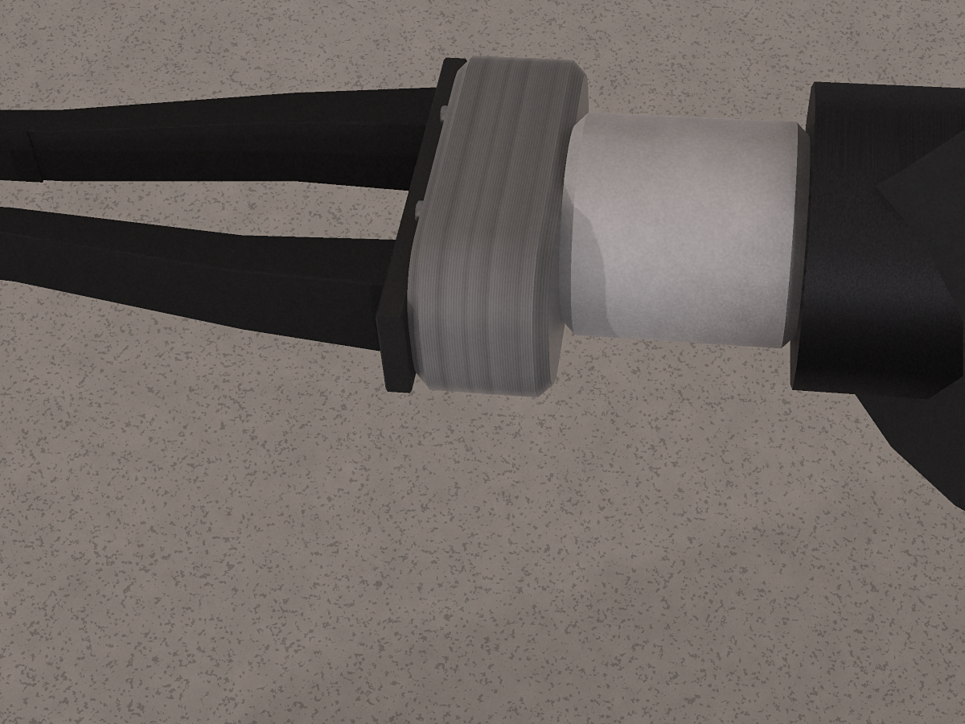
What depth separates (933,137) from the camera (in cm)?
35.7

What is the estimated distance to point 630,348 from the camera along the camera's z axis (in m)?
1.84

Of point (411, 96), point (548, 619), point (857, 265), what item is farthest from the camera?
point (548, 619)

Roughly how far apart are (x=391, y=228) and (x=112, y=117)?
1521 mm

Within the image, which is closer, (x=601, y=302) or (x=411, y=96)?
(x=601, y=302)

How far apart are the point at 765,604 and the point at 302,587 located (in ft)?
1.50

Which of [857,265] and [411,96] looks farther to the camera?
[411,96]

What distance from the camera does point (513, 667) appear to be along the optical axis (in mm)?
1633

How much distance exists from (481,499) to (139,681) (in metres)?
0.38

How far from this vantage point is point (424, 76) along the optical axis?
207.2 centimetres

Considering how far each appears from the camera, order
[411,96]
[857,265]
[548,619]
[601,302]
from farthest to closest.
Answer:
[548,619] > [411,96] > [601,302] > [857,265]

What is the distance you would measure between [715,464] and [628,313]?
55.22 inches

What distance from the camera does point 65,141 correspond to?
42.0cm

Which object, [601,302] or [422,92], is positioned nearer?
[601,302]

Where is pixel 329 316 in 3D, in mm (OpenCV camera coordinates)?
(-34, -10, 381)

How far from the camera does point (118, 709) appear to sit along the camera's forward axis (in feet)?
5.28

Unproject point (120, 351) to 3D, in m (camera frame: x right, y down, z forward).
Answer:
(-0.393, -0.012, 1.843)

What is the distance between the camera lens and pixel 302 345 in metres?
1.85

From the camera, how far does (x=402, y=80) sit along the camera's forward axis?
2.07 m

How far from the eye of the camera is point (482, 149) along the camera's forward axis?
0.38 metres

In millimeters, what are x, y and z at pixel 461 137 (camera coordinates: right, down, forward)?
(-5, -51, 386)

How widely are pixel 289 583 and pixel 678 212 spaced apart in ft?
4.47

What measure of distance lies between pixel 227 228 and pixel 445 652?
0.58 m
